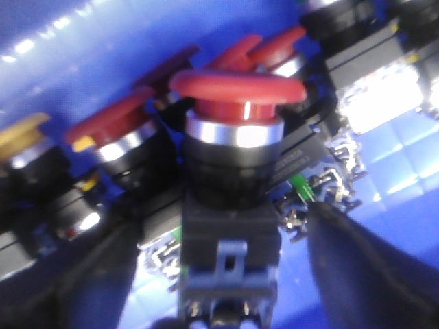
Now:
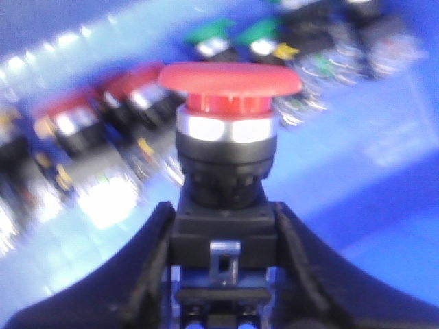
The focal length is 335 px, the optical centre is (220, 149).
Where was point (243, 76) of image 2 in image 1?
moved
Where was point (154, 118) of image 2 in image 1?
hidden
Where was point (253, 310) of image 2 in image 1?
moved
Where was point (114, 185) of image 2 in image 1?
hidden
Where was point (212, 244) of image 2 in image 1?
moved
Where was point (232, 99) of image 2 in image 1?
moved
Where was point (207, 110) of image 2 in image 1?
moved
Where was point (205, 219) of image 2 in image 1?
moved
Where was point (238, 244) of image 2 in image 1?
moved
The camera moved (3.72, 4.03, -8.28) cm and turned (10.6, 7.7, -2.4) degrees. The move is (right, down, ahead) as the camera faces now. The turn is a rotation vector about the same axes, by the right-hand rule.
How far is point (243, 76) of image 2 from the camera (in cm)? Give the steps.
In image 1: it moved, so can't triangulate
Depth by eye ≈ 8.1 cm
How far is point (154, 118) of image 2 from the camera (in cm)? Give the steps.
In image 1: hidden, so can't triangulate
Depth by eye ≈ 21.0 cm
